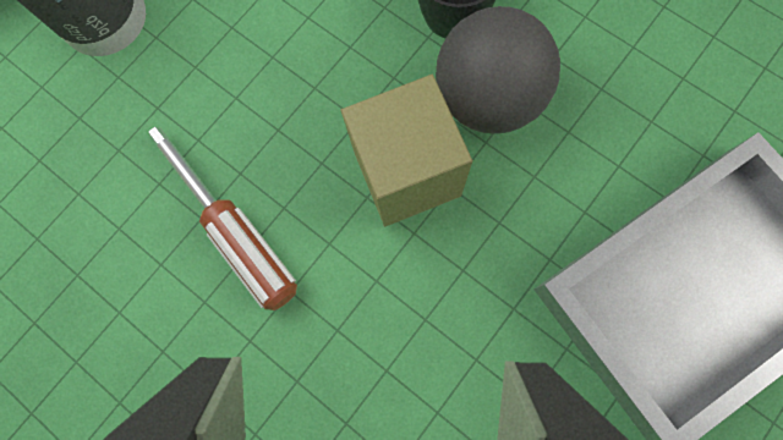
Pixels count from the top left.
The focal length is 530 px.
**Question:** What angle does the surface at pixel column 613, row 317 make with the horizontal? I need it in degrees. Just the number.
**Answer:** 0

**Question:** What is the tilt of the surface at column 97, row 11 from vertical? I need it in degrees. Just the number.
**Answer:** 0

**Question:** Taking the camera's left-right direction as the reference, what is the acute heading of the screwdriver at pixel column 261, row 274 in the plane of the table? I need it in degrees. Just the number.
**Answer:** 51

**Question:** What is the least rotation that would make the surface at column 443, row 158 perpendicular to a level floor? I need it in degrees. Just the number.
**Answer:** 90

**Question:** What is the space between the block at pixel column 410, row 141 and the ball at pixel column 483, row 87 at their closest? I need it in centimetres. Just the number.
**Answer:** 0.7

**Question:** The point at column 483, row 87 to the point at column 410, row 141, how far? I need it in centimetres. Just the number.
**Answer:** 4.8

